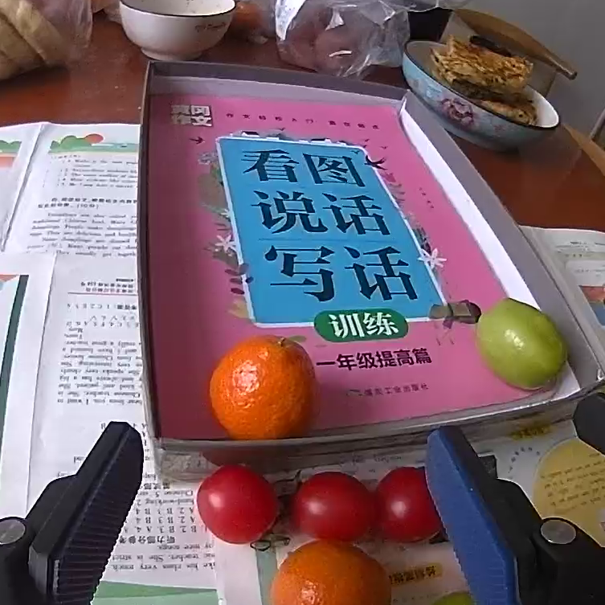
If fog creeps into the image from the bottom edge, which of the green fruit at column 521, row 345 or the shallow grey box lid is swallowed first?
The green fruit.
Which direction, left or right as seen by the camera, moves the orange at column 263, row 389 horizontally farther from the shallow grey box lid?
Left.
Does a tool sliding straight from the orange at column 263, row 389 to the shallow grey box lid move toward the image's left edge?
No.
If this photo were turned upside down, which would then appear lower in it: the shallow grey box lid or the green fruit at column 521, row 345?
The shallow grey box lid.
